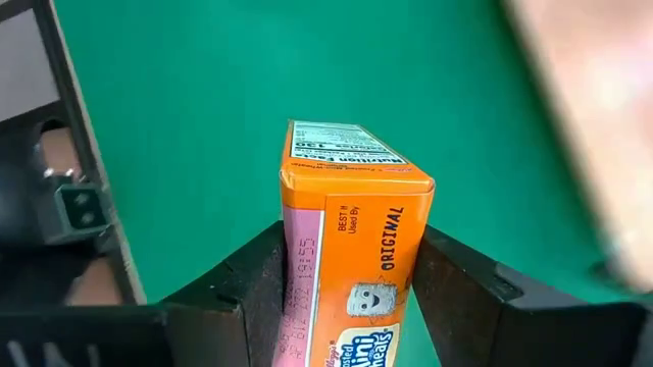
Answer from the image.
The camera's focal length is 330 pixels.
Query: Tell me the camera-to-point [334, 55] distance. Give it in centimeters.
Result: about 30.3 cm
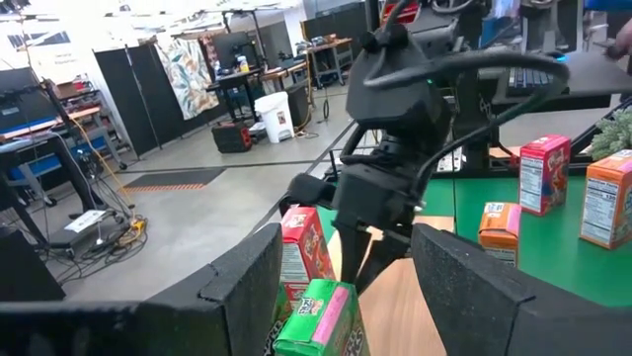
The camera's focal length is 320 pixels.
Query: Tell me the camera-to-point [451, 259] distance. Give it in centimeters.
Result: about 8.0 cm
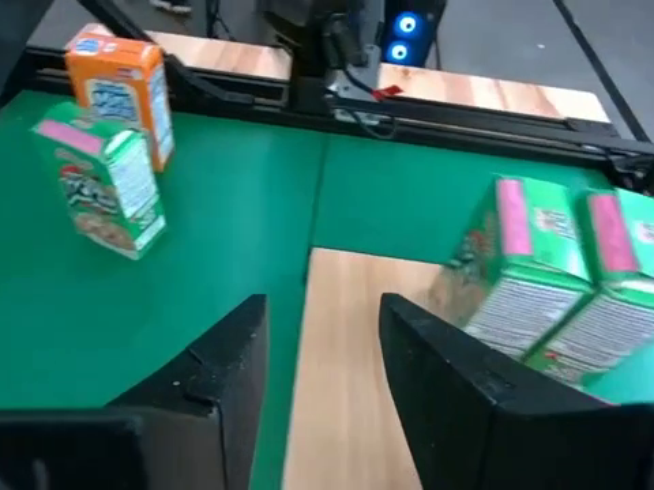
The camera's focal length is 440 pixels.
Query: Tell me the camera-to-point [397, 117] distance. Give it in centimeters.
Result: about 53.9 cm
